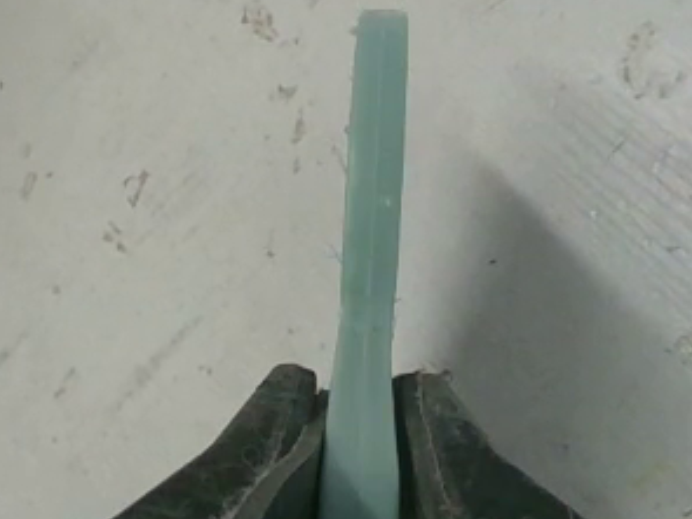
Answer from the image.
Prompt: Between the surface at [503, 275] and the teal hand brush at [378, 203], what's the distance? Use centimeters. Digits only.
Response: 14.2

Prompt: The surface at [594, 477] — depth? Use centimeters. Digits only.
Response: 27.9

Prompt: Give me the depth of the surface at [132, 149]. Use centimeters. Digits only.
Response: 40.2

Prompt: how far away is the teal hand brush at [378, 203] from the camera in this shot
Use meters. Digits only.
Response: 0.174

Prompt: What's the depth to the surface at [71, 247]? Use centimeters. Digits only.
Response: 40.6

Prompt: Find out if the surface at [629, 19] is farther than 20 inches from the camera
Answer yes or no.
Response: No.

